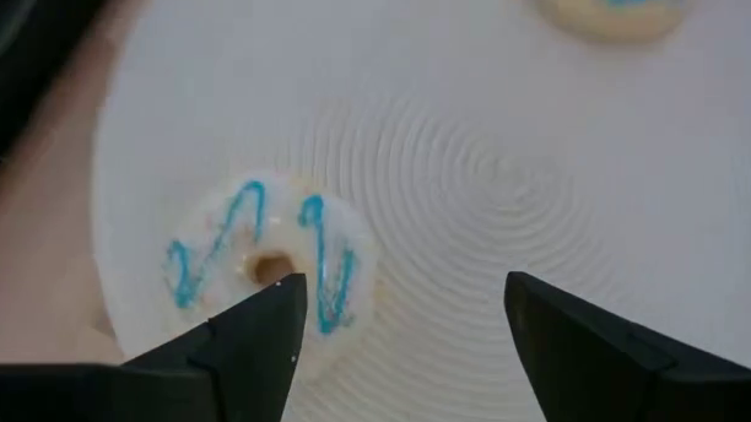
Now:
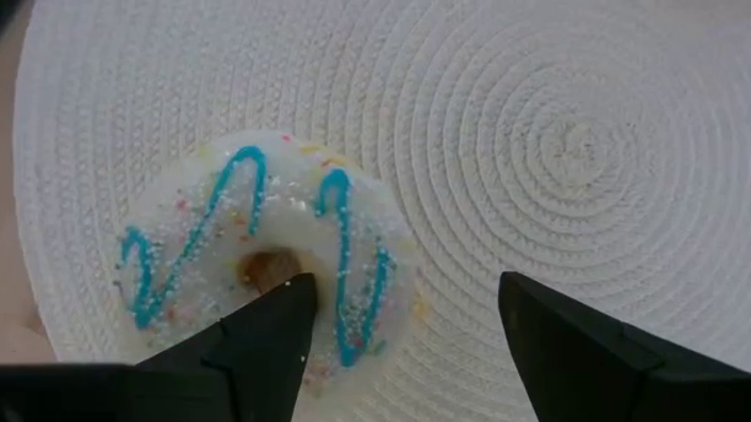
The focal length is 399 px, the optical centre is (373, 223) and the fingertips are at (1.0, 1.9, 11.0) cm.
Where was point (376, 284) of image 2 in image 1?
[345, 274]
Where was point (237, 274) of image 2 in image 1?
[247, 270]
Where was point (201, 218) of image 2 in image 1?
[221, 231]
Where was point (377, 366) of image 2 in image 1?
[349, 334]
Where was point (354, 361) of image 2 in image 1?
[330, 331]
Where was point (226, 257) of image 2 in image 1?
[239, 257]
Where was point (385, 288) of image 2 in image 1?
[352, 277]
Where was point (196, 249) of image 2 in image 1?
[218, 253]
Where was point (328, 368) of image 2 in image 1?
[312, 336]
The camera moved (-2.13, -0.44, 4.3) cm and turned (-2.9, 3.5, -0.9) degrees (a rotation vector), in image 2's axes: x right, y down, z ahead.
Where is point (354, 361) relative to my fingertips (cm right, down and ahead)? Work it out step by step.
Match in image 1: (330, 331)
Lens distortion: small
Corrected for the turn = (330, 331) rotated by (2.9, -3.5, 0.9) degrees = (304, 310)
Disparity in y = 310 − 361 = -51 px
Pixels from centre = 310 − 223 = 87 px
Depth = (focal length × move down − pixels from centre × move ahead) / disparity = (399 × (-0.44) − 87 × 4.3) / (-51) = (-175.56 − 374.1) / (-51) = -549.66 / (-51) = 10.8 cm
Right of the camera = (x − centre x) × depth / focal length = (354 − 373) × 10.8 / 399 = -0.5 cm
Down from the camera = (y − centre y) × depth / focal length = (361 − 223) × 10.8 / 399 = 3.7 cm
From the fingertips = (right, down, depth) − fingertips = (-0.5, 3.7, 10.8) − (1.0, 1.9, 11.0) = (-1.5, 1.8, -0.2) cm
Would the fingertips close on that exact spot? maybe
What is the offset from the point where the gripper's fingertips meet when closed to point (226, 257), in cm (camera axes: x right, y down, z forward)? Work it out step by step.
Match in image 1: (239, 257)
Lens distortion: small
Corrected for the turn = (239, 257) rotated by (2.9, -3.5, 0.9) degrees = (211, 235)
Disparity in y = 235 − 257 = -22 px
Pixels from centre = 235 − 223 = 12 px
Depth = (focal length × move down − pixels from centre × move ahead) / disparity = (399 × (-0.44) − 12 × 4.3) / (-22) = (-175.56 − 51.6) / (-22) = -227.16 / (-22) = 10.3 cm
Right of the camera = (x − centre x) × depth / focal length = (226 − 373) × 10.3 / 399 = -3.8 cm
Down from the camera = (y − centre y) × depth / focal length = (257 − 223) × 10.3 / 399 = 0.9 cm
From the fingertips = (right, down, depth) − fingertips = (-3.8, 0.9, 10.3) − (1.0, 1.9, 11.0) = (-4.8, -1.0, -0.7) cm
Would the fingertips close on that exact spot? maybe
